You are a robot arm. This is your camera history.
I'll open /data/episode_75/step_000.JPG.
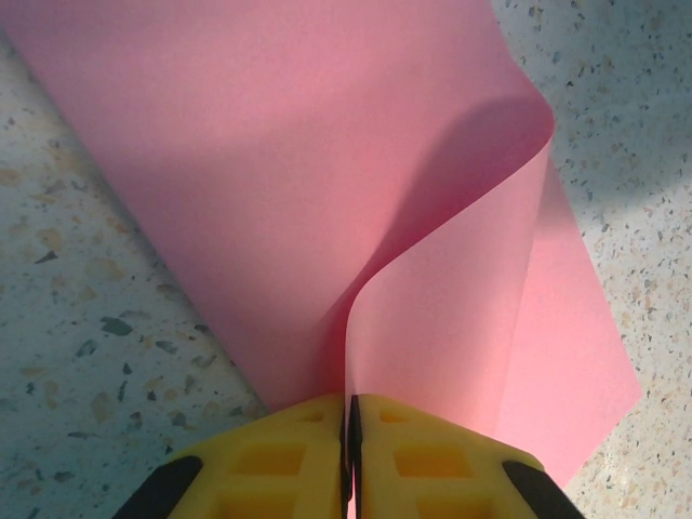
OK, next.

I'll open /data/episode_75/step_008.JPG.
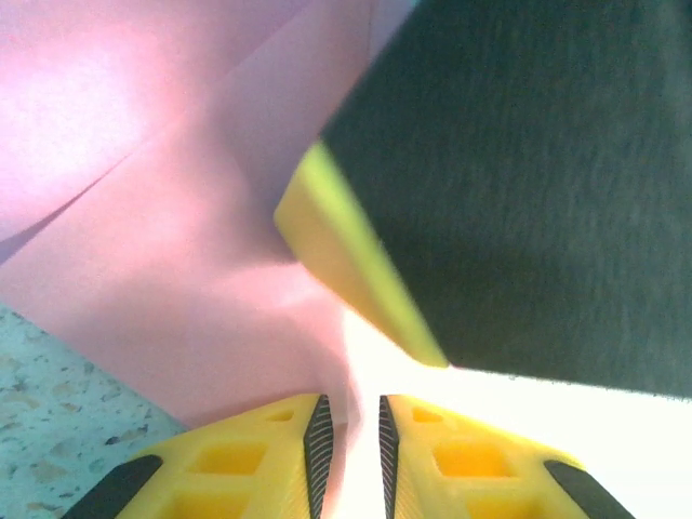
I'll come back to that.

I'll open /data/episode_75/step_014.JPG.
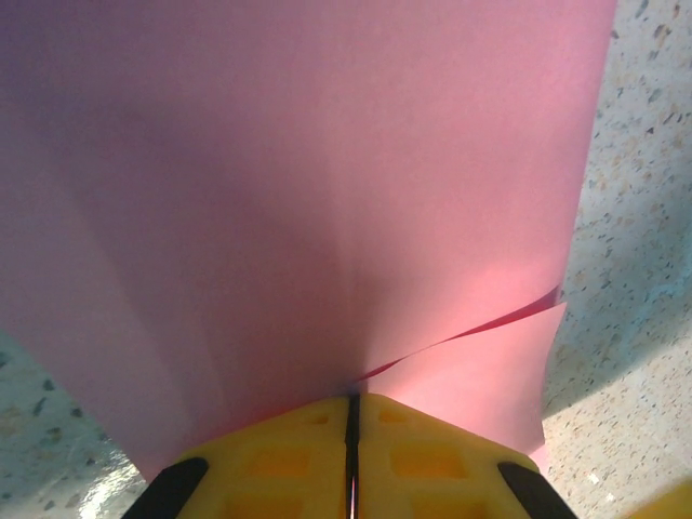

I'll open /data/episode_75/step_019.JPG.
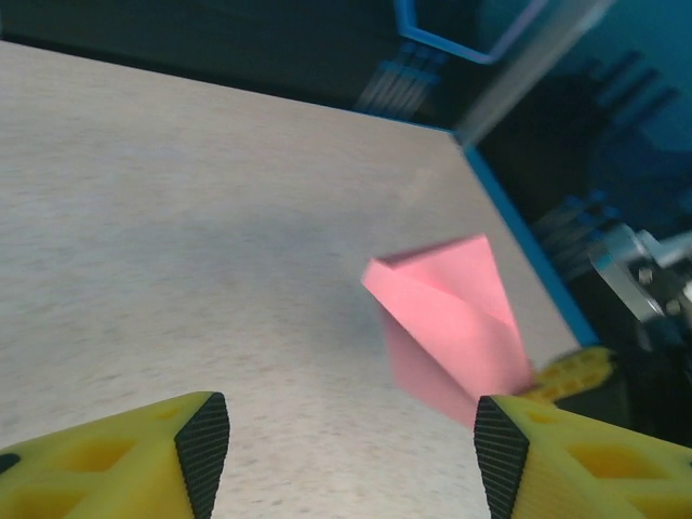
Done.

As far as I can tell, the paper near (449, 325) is 253 mm from the camera.
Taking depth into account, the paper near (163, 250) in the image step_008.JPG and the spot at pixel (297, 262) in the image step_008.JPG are 26 mm apart.
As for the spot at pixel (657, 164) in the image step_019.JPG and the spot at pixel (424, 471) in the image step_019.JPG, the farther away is the spot at pixel (657, 164) in the image step_019.JPG.
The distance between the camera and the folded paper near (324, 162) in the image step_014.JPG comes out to 64 mm.
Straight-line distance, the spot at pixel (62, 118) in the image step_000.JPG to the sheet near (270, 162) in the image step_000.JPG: 35 mm.
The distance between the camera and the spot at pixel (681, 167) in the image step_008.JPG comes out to 35 mm.
